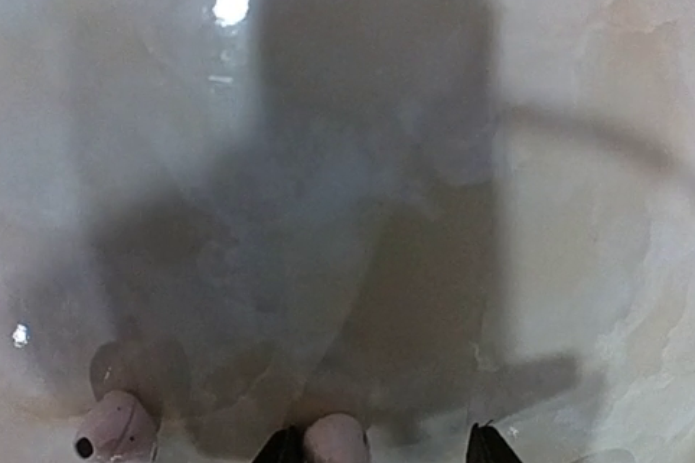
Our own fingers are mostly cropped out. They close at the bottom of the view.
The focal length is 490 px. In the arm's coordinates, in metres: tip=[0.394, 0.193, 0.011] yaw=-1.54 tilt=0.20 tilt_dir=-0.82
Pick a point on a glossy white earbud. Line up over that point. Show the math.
Glossy white earbud: pixel (114, 439)
Going straight down, the gripper lands at: (381, 440)
Error right in the picture ≈ -0.049 m
Error up in the picture ≈ 0.018 m
Picture right, in the arm's axes = (cos(yaw), sin(yaw)) = (cos(-1.54), sin(-1.54)) = (0.031, -1.000)
Picture up, in the arm's axes = (-sin(yaw), cos(yaw)) = (1.000, 0.031)
Move = error right × picture right + error up × picture up = -0.049 × (0.031, -1.000) + 0.018 × (1.000, 0.031) = (0.016, 0.050) m
Goal = tip + move = (0.394, 0.193) + (0.016, 0.050) = (0.410, 0.243) m
Length of the move = √(0.016² + 0.050²) = 0.052 m
Lined up already (within 0.02 m)? 0.052 ≥ 0.02, so no
